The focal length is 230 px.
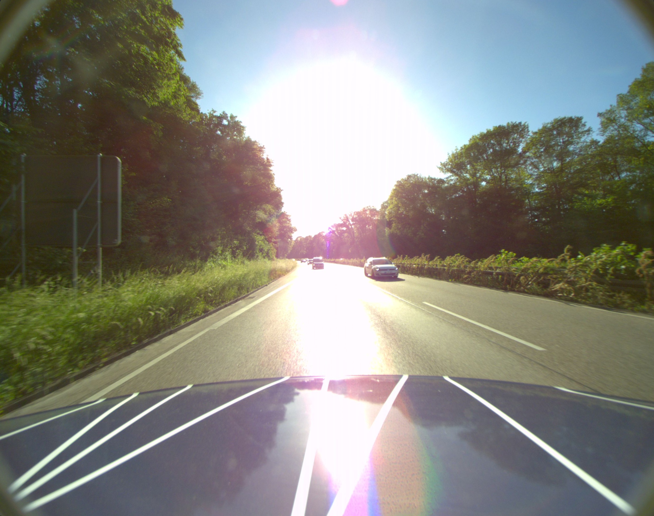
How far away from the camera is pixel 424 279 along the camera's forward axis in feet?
50.9

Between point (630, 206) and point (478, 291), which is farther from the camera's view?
point (630, 206)

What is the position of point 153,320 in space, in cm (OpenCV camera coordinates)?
(-370, 127, 487)

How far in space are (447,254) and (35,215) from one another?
53.8 meters

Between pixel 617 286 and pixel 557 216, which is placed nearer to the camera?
pixel 617 286

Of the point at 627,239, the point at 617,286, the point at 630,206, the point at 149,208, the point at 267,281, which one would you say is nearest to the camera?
the point at 617,286

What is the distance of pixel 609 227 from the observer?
23.8 metres

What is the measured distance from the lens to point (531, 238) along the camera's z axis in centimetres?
3349

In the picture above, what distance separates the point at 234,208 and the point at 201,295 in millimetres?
21873

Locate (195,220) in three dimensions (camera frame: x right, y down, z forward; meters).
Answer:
(-9.01, -2.73, 15.59)

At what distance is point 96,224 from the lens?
527 cm

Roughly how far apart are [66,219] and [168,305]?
3.04 metres

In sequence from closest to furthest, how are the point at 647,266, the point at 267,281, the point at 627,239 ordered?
the point at 647,266, the point at 267,281, the point at 627,239

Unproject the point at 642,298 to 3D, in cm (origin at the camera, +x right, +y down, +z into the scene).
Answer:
(786, 95, 575)

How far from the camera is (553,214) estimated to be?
149 ft

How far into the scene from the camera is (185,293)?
588 cm

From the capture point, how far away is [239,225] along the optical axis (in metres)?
25.4

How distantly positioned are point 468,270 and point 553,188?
56122mm

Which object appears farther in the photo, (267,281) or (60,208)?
(267,281)

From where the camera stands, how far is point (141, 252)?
9.48 metres

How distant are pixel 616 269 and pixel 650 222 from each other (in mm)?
26122

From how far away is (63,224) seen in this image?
17.6ft

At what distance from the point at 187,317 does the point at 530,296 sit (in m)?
11.3
